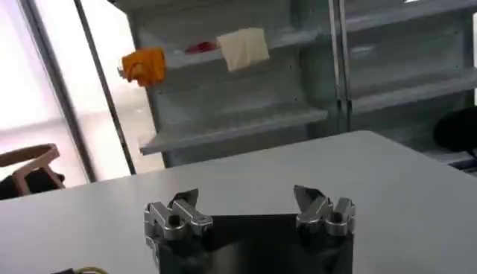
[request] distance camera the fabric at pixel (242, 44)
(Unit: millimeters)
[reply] About 1065 mm.
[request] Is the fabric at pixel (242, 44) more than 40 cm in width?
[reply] No.
